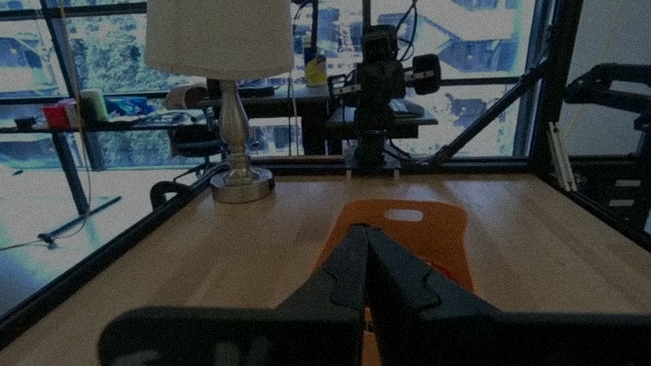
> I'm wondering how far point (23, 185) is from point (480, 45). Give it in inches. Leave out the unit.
183.8
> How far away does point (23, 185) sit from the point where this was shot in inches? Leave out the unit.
139.0
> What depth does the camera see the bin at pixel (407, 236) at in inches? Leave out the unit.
16.4
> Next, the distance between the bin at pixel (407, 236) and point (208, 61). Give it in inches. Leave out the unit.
15.8
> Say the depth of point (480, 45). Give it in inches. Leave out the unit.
93.5
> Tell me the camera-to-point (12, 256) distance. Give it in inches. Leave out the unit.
95.4
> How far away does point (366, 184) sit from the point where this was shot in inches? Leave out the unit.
27.3
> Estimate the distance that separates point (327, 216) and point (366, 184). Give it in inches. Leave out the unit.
6.5
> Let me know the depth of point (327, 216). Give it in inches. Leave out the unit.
22.1
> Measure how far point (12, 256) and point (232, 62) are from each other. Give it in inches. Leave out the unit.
117.6
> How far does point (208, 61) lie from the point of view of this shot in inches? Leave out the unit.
20.4
